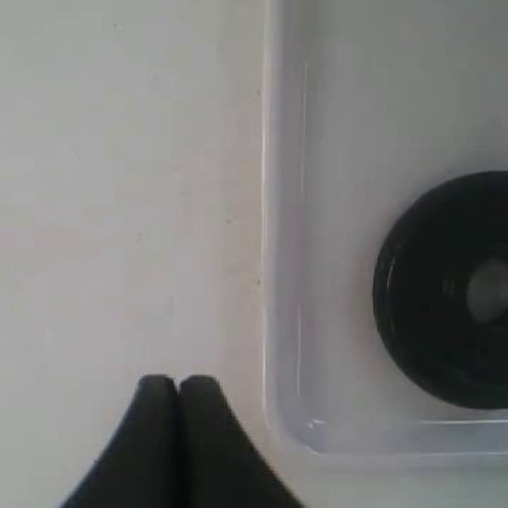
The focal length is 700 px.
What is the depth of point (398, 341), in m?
0.263
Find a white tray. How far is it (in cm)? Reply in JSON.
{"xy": [285, 216], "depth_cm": 27.2}
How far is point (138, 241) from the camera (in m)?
0.268
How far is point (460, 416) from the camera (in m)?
0.281
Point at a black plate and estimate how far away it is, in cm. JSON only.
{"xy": [495, 288], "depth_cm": 26.8}
